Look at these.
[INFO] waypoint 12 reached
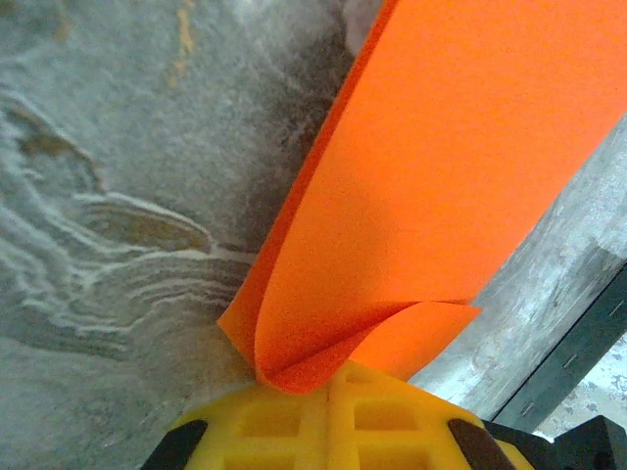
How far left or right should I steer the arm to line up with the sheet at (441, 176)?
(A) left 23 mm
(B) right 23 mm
B
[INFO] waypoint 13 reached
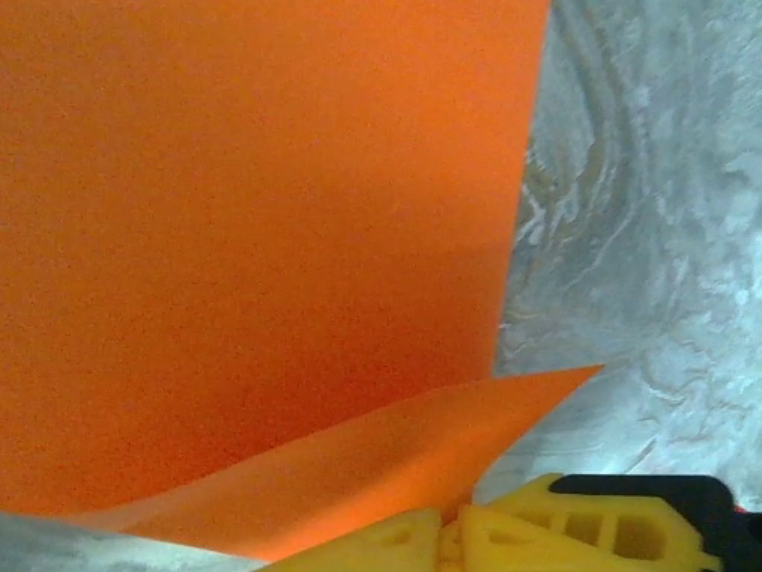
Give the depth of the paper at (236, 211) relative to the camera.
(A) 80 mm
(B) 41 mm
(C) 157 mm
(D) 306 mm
A
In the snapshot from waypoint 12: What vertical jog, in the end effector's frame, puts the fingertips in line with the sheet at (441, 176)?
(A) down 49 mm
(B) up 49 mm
B
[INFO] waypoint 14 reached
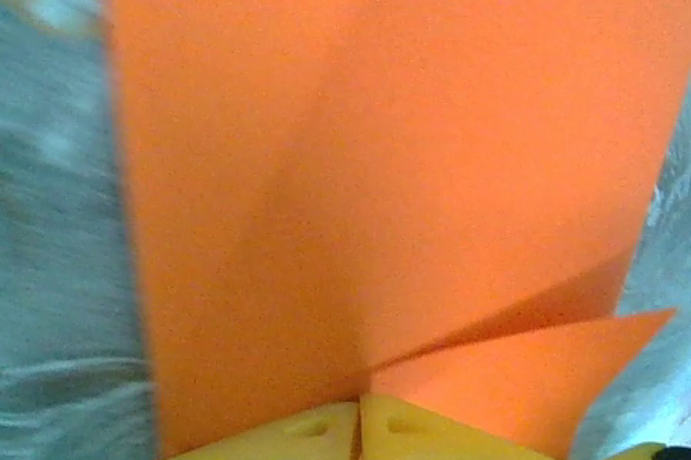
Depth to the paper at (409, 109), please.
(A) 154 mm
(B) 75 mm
B
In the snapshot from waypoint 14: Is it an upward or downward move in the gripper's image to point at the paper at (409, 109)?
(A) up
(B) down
A
